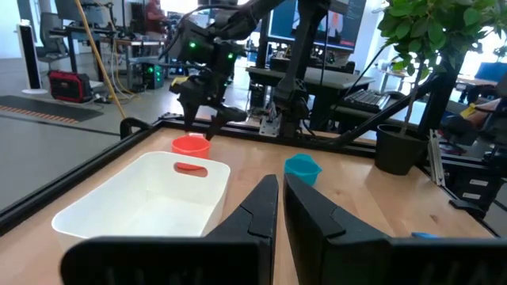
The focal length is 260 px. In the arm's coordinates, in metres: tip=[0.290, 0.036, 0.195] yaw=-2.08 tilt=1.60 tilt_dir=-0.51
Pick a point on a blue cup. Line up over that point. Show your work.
Blue cup: at (302, 166)
Where the gripper would land: below the image
Gap right in the image ~ 0.102 m
Gap up in the image ~ 0.394 m
Image right, in the arm's axes = (cos(yaw), sin(yaw)) = (cos(-2.08), sin(-2.08)) = (-0.487, -0.873)
Image up, in the arm's axes = (-sin(yaw), cos(yaw)) = (0.873, -0.487)
Move = gap right * image right + gap up * image up = 0.102 * (-0.487, -0.873) + 0.394 * (0.873, -0.487) = (0.294, -0.281) m
Goal = tip + move = (0.290, 0.036) + (0.294, -0.281) = (0.584, -0.245) m
Length of the move = sqrt(0.294**2 + (-0.281)**2) = 0.407 m
Lined up to begin with (within 0.02 m)? 0.407 >= 0.02, so no
